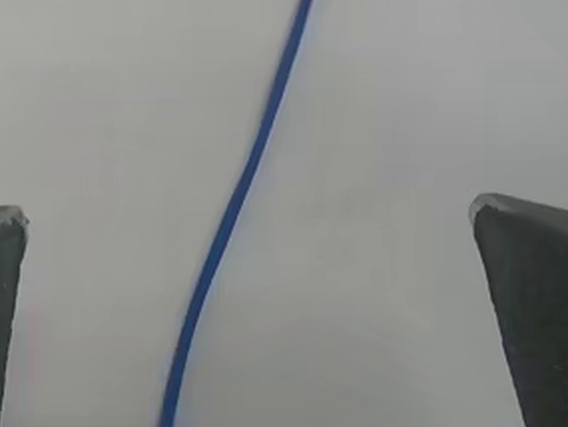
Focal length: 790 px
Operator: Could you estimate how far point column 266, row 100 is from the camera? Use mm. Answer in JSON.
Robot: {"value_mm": 149}
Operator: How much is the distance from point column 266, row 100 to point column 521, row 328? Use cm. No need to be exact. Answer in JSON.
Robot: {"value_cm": 7}
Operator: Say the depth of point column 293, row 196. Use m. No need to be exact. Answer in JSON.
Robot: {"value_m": 0.14}
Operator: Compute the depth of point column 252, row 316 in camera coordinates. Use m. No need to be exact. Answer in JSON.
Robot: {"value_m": 0.13}
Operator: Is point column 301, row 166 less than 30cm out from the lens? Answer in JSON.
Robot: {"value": true}
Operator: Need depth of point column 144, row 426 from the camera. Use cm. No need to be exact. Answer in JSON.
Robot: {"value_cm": 12}
